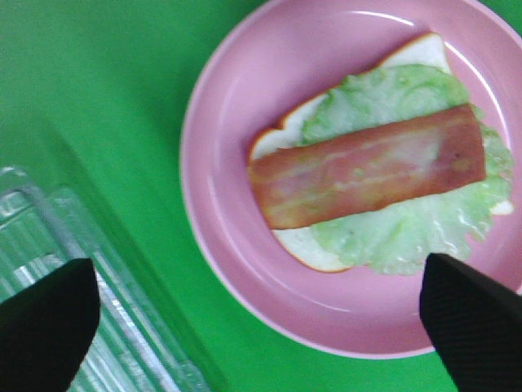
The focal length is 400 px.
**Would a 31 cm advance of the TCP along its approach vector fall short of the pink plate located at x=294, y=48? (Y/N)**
N.

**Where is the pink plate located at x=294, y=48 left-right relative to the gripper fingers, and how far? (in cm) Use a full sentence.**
Centering the tool tip on the pink plate located at x=294, y=48 calls for a sideways translation of 2.3 cm to the right.

